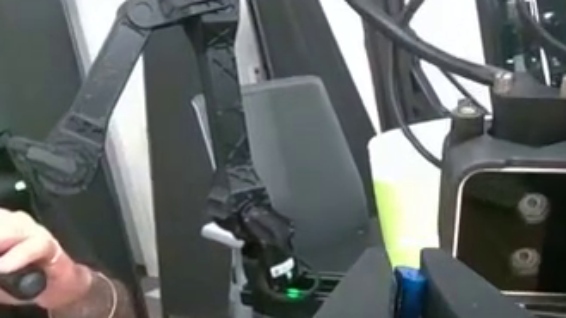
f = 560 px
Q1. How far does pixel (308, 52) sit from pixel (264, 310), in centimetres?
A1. My estimate is 193.9 cm.

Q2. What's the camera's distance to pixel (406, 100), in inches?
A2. It's about 20.9 in away.

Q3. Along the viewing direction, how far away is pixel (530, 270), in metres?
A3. It's 0.157 m away.

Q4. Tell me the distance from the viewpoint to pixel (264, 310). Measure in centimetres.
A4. About 73.2 cm from the camera.

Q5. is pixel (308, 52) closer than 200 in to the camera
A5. yes

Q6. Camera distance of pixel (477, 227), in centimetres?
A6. Its depth is about 15.7 cm.

